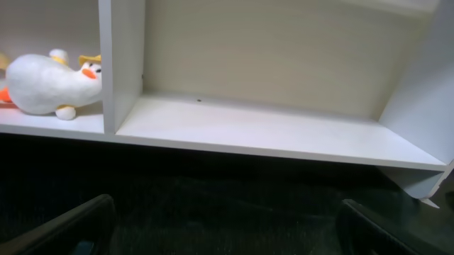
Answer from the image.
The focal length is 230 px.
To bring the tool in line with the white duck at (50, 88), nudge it left.
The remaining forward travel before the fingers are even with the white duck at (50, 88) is 20 cm.
